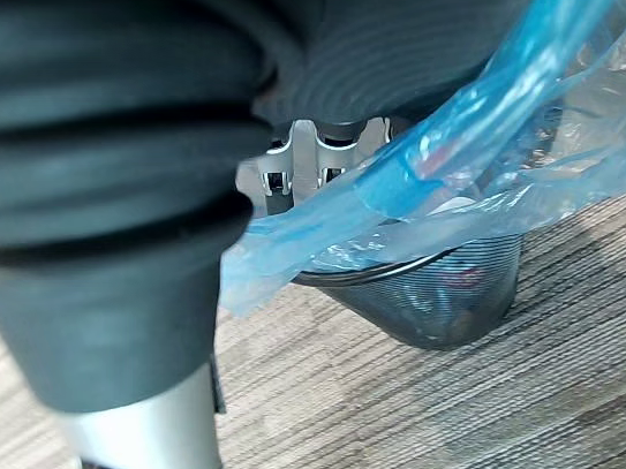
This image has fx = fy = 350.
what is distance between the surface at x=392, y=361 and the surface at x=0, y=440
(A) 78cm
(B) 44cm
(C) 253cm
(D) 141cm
(A) 78cm
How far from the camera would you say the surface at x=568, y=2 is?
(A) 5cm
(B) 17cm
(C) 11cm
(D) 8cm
(C) 11cm
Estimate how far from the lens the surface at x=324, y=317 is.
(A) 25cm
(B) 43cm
(B) 43cm
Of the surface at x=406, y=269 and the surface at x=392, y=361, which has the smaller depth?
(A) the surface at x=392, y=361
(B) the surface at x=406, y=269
(B) the surface at x=406, y=269
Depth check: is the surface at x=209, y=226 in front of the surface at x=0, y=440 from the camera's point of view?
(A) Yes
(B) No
(A) Yes
